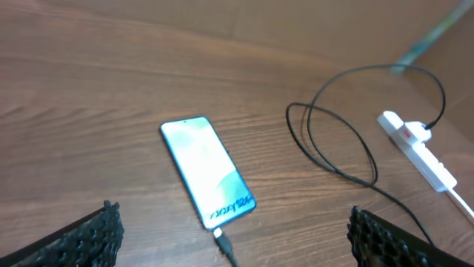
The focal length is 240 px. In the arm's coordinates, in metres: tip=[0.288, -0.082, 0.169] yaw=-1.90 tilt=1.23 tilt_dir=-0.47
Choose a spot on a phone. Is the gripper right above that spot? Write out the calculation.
Phone: pixel (219, 192)
Going straight down, the gripper lands: below the image
Gap right in the image ≈ 0.046 m
Gap up in the image ≈ 0.110 m
Image right, in the arm's axes = (cos(yaw), sin(yaw)) = (cos(-1.90), sin(-1.90)) = (-0.323, -0.946)
Image up, in the arm's axes = (-sin(yaw), cos(yaw)) = (0.946, -0.323)
Move = gap right × image right + gap up × image up = 0.046 × (-0.323, -0.946) + 0.110 × (0.946, -0.323) = (0.089, -0.079) m
Goal = tip + move = (0.288, -0.082) + (0.089, -0.079) = (0.377, -0.161) m
Distance to move = √(0.089² + (-0.079)²) = 0.119 m
Lined up (within 0.02 m)? 0.119 ≥ 0.02, so no
